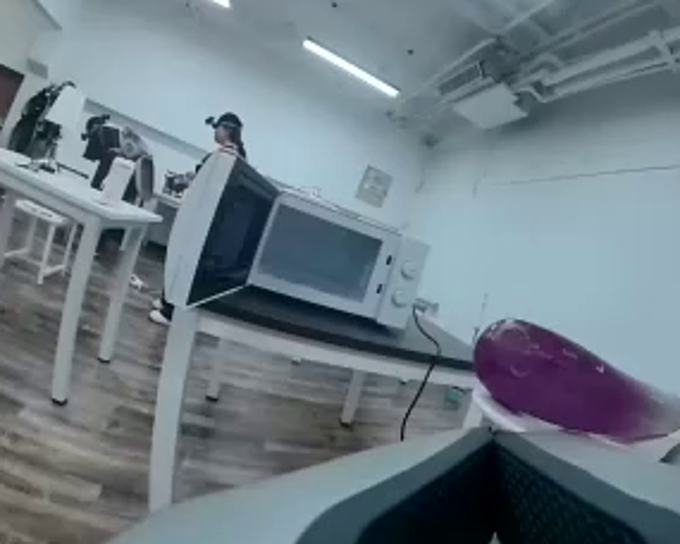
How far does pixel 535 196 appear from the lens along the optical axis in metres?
2.887

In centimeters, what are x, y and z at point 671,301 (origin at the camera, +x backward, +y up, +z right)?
(-143.7, -21.4, 181.3)

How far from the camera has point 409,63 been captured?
4.142m

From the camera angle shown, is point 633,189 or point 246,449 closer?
point 246,449

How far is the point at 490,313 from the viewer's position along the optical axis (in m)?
3.046

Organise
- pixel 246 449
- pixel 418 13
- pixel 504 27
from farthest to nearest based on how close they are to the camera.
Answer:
1. pixel 418 13
2. pixel 504 27
3. pixel 246 449

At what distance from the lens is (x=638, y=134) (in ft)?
6.294

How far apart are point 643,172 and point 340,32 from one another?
12.790 feet

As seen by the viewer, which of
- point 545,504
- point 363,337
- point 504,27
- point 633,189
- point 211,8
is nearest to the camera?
point 545,504

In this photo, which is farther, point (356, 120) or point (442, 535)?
point (356, 120)

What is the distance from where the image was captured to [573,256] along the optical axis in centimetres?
227.5

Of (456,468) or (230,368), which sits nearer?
(456,468)

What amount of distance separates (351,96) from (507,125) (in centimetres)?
233.0

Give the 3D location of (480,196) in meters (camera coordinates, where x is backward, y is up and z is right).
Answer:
(-3.775, 0.852, 1.525)

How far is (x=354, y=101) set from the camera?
5.032 m

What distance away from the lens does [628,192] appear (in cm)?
190.6

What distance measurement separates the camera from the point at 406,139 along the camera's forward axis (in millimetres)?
5233

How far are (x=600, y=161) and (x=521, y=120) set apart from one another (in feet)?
4.886

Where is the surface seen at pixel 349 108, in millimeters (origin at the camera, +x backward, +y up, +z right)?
(-5053, 2316, 23)

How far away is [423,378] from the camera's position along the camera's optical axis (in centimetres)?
84.2

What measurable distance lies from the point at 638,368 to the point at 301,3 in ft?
16.227

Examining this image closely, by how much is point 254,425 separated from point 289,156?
3.987 metres

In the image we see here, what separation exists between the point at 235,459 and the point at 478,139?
14.035 ft
